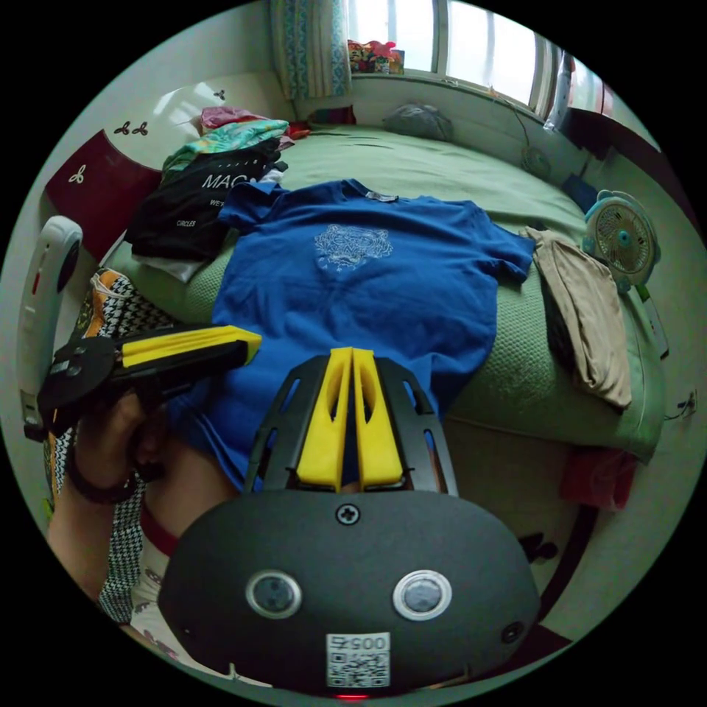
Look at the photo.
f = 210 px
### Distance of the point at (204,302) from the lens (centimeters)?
It's about 34.1 cm away.

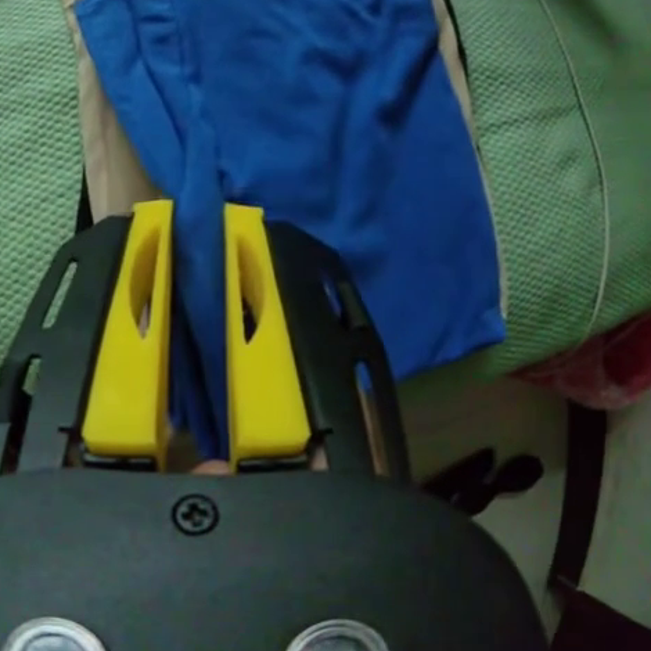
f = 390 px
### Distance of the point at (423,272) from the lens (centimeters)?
It's about 25.9 cm away.

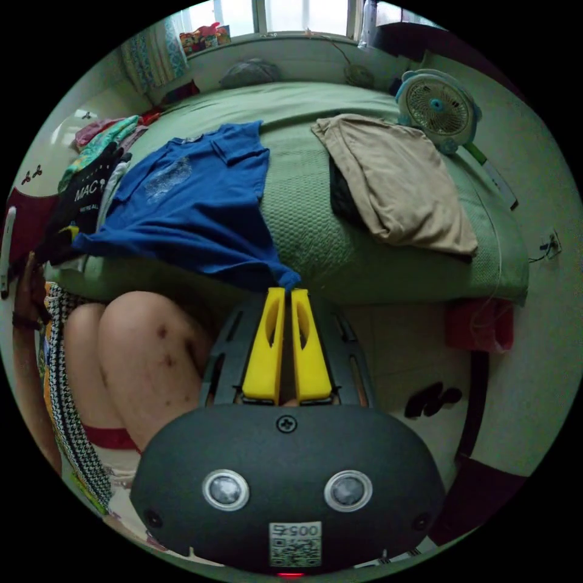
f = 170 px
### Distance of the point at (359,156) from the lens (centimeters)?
It's about 21.3 cm away.

